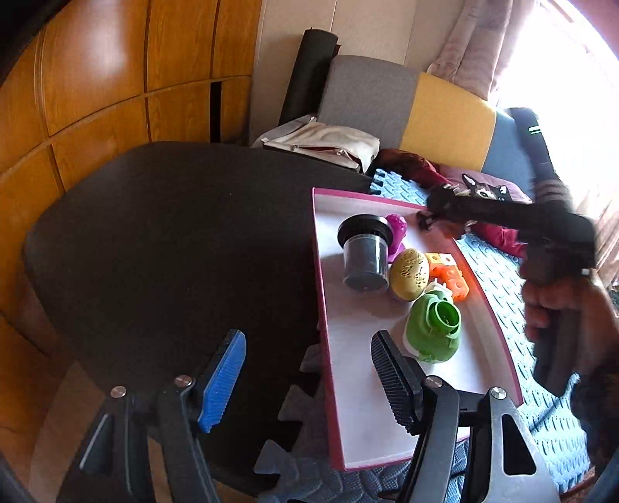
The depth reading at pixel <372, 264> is 19.6 centimetres.
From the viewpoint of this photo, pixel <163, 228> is 27.9 centimetres away.
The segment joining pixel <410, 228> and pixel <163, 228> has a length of 34.7 centimetres.
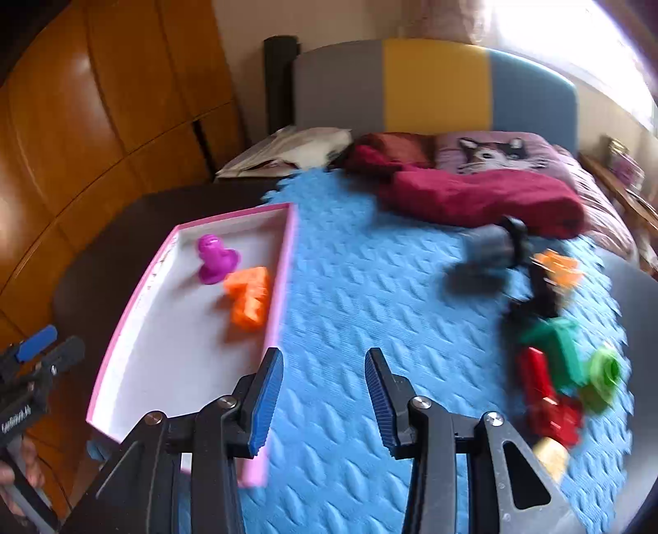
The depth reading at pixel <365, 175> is 38.9 centimetres.
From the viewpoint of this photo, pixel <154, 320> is 24.6 centimetres away.
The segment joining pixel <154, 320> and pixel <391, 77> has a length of 95.1 centimetres.
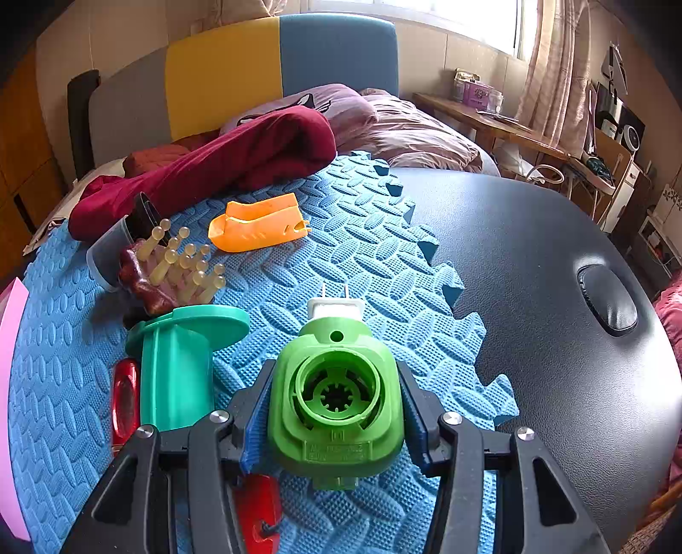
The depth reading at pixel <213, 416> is 7.4 centimetres.
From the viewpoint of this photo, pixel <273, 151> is 19.9 centimetres away.
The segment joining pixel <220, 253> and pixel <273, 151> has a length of 10.2 centimetres.
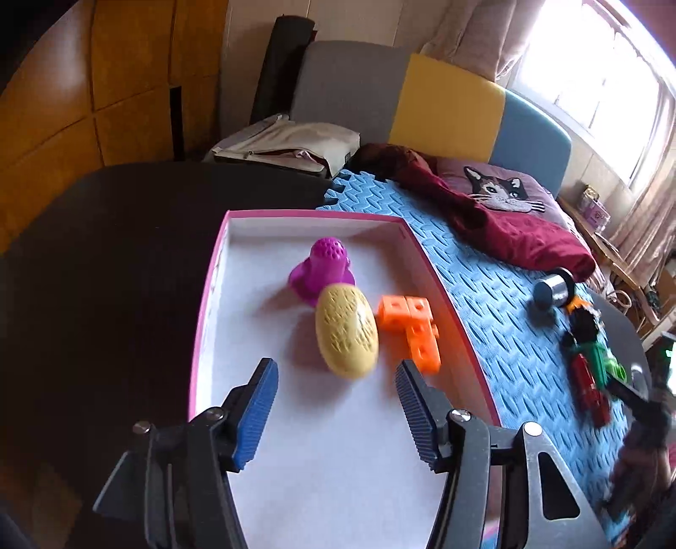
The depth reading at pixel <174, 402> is 15.1 centimetres.
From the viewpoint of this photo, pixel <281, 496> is 11.7 centimetres away.
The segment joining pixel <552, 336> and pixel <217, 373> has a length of 37.1 centimetres.
